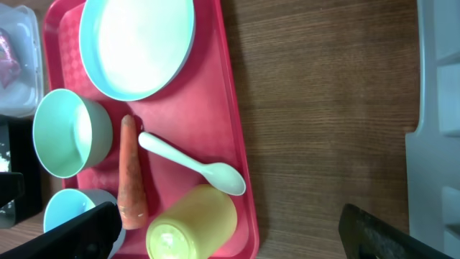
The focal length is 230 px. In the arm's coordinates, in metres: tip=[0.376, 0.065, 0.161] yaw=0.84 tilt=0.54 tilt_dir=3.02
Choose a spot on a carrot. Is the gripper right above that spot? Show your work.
Carrot: pixel (131, 198)
Spot straight below the gripper: (278, 161)
Offset right in the picture ~ -0.176 m
Offset up in the picture ~ -0.051 m
Picture right, in the arm's axes = (cos(yaw), sin(yaw)) = (cos(0.84), sin(0.84)) = (0.667, 0.745)
Picture up, in the arm's axes = (-sin(yaw), cos(yaw)) = (-0.745, 0.667)
Move = offset right * picture right + offset up * picture up = -0.176 * (0.667, 0.745) + (-0.051) * (-0.745, 0.667) = (-0.079, -0.165) m
Target = tip + move = (0.376, 0.065) + (-0.079, -0.165) = (0.297, -0.100) m
Length of the move = sqrt((-0.079)**2 + (-0.165)**2) = 0.183 m
Lined up (within 0.02 m)? 0.183 >= 0.02, so no
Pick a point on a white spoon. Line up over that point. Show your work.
White spoon: pixel (221, 175)
Spot straight below the gripper: (278, 161)
Offset right in the picture ~ -0.062 m
Offset up in the picture ~ -0.016 m
Picture right, in the arm's axes = (cos(yaw), sin(yaw)) = (cos(0.84), sin(0.84)) = (0.667, 0.745)
Picture up, in the arm's axes = (-sin(yaw), cos(yaw)) = (-0.745, 0.667)
Move = offset right * picture right + offset up * picture up = -0.062 * (0.667, 0.745) + (-0.016) * (-0.745, 0.667) = (-0.029, -0.057) m
Target = tip + move = (0.376, 0.065) + (-0.029, -0.057) = (0.347, 0.008) m
Length of the move = sqrt((-0.029)**2 + (-0.057)**2) = 0.064 m
Lined up before the move (within 0.02 m)? 0.064 >= 0.02, so no
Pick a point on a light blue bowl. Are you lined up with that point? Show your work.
Light blue bowl: pixel (138, 32)
Spot straight below the gripper: (278, 161)
Offset right in the picture ~ -0.187 m
Offset up in the picture ~ 0.167 m
Picture right, in the arm's axes = (cos(yaw), sin(yaw)) = (cos(0.84), sin(0.84)) = (0.667, 0.745)
Picture up, in the arm's axes = (-sin(yaw), cos(yaw)) = (-0.745, 0.667)
Move = offset right * picture right + offset up * picture up = -0.187 * (0.667, 0.745) + 0.167 * (-0.745, 0.667) = (-0.249, -0.028) m
Target = tip + move = (0.376, 0.065) + (-0.249, -0.028) = (0.127, 0.037) m
Length of the move = sqrt((-0.249)**2 + (-0.028)**2) = 0.251 m
Lined up (within 0.02 m)? 0.251 >= 0.02, so no
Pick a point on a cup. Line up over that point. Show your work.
Cup: pixel (72, 134)
Spot straight below the gripper: (278, 161)
Offset right in the picture ~ -0.314 m
Offset up in the picture ~ 0.028 m
Picture right, in the arm's axes = (cos(yaw), sin(yaw)) = (cos(0.84), sin(0.84)) = (0.667, 0.745)
Picture up, in the arm's axes = (-sin(yaw), cos(yaw)) = (-0.745, 0.667)
Move = offset right * picture right + offset up * picture up = -0.314 * (0.667, 0.745) + 0.028 * (-0.745, 0.667) = (-0.230, -0.215) m
Target = tip + move = (0.376, 0.065) + (-0.230, -0.215) = (0.146, -0.150) m
Length of the move = sqrt((-0.230)**2 + (-0.215)**2) = 0.315 m
Lined up before the move (within 0.02 m)? 0.315 >= 0.02, so no
